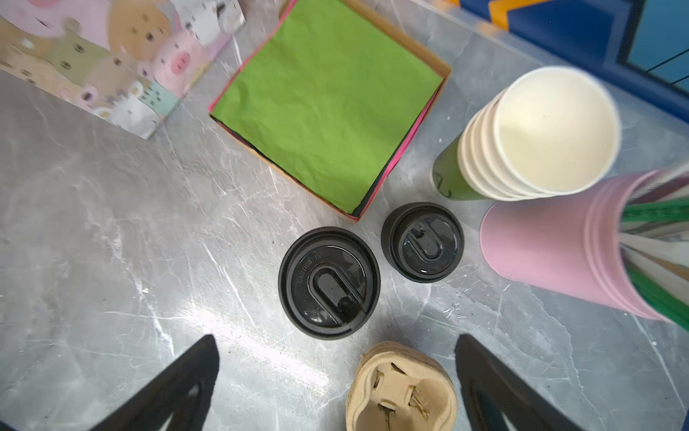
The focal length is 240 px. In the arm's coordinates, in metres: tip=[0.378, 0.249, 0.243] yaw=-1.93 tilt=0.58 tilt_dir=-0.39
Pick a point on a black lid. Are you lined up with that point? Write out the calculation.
Black lid: pixel (328, 283)
Where the gripper would land: (336, 293)
Gap right in the image: about -0.006 m
Gap up in the image: about 0.007 m
Image right, in the arm's axes = (cos(yaw), sin(yaw)) = (cos(-1.93), sin(-1.93)) = (-0.352, -0.936)
Image up, in the arm's axes = (-sin(yaw), cos(yaw)) = (0.936, -0.352)
Move = gap right * image right + gap up * image up = -0.006 * (-0.352, -0.936) + 0.007 * (0.936, -0.352) = (0.009, 0.003) m
Goal = tip + move = (0.378, 0.249) + (0.009, 0.003) = (0.387, 0.252) m
Distance to move = sqrt(0.009^2 + 0.003^2) = 0.009 m
Lined up (within 0.02 m)? 0.009 < 0.02, so yes
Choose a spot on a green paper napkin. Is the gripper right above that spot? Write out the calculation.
Green paper napkin: pixel (326, 101)
Where the gripper would land: (336, 293)
Gap right in the image: about -0.013 m
Gap up in the image: about 0.193 m
Image right, in the arm's axes = (cos(yaw), sin(yaw)) = (cos(-1.93), sin(-1.93)) = (-0.352, -0.936)
Image up, in the arm's axes = (-sin(yaw), cos(yaw)) = (0.936, -0.352)
Move = gap right * image right + gap up * image up = -0.013 * (-0.352, -0.936) + 0.193 * (0.936, -0.352) = (0.185, -0.056) m
Goal = tip + move = (0.378, 0.249) + (0.185, -0.056) = (0.563, 0.193) m
Distance to move = sqrt(0.185^2 + (-0.056)^2) = 0.193 m
Lined up (within 0.02 m)? 0.193 >= 0.02, so no
